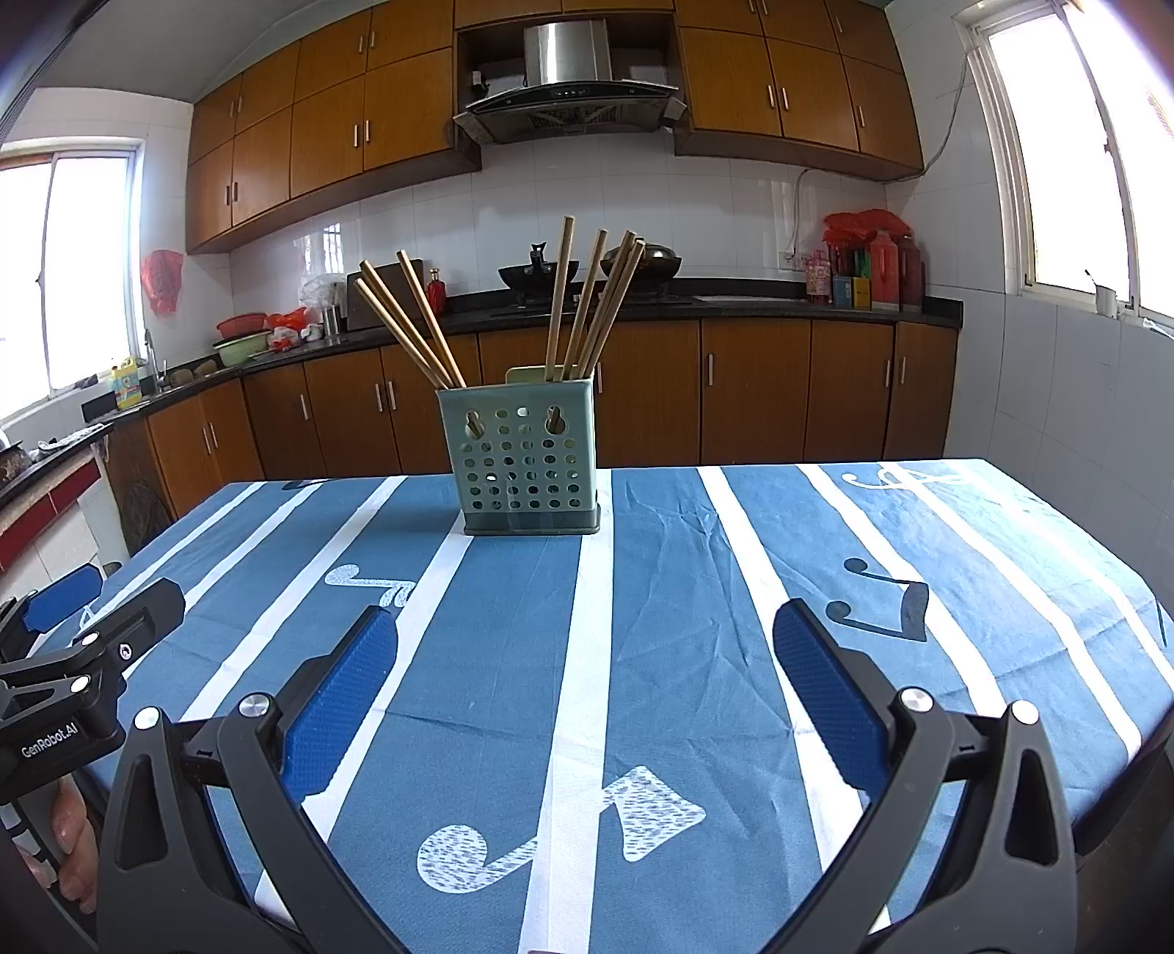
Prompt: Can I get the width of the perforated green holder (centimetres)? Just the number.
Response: 13.0

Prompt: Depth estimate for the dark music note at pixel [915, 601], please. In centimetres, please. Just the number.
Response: 27.9

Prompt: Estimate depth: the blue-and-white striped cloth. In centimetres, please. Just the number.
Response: 20.6

